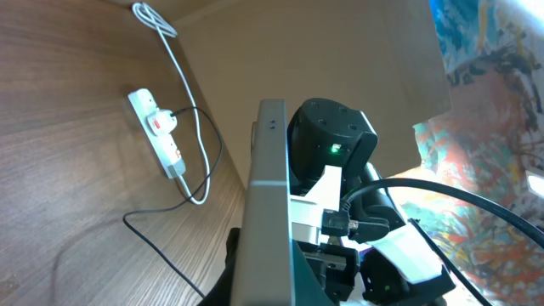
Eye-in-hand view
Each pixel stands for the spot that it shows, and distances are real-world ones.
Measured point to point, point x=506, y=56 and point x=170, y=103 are 264 centimetres apart.
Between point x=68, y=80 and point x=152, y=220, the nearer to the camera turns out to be point x=68, y=80.
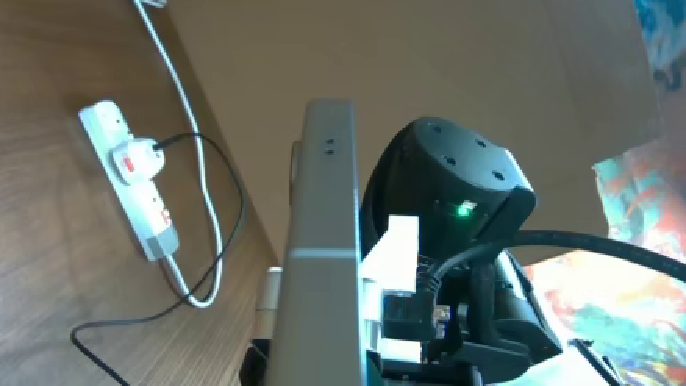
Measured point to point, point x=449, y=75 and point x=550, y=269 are 202 centimetres apart.
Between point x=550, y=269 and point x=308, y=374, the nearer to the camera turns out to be point x=308, y=374.
